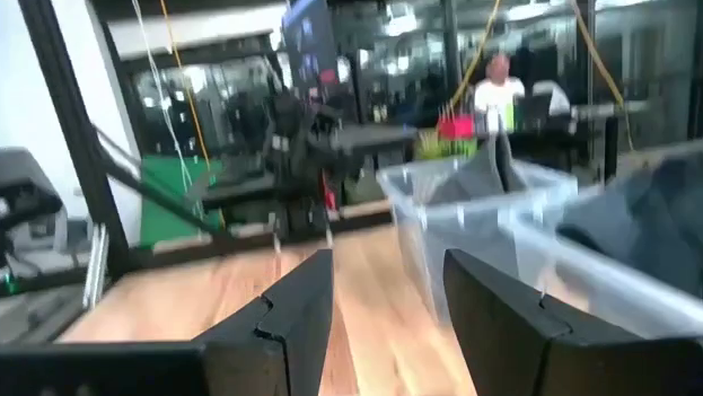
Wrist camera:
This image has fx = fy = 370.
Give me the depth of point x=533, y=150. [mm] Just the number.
3354
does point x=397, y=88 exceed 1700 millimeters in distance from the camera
yes
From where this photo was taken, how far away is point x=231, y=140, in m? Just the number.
3.536
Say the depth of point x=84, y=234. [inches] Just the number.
101.7
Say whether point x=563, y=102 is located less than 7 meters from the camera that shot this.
yes
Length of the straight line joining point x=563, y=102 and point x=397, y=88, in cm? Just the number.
153.3
